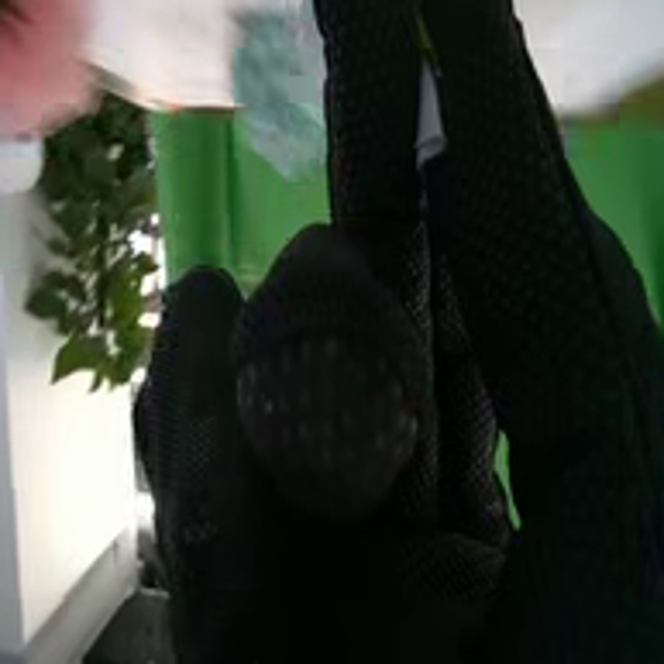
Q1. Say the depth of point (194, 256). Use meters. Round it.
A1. I'd say 1.33 m.

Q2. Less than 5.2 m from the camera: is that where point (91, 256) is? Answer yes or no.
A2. yes

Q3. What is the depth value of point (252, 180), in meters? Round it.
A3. The camera is 1.31 m from point (252, 180).

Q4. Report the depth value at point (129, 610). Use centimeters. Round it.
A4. It's 306 cm away.

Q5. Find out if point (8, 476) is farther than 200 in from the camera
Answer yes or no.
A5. no

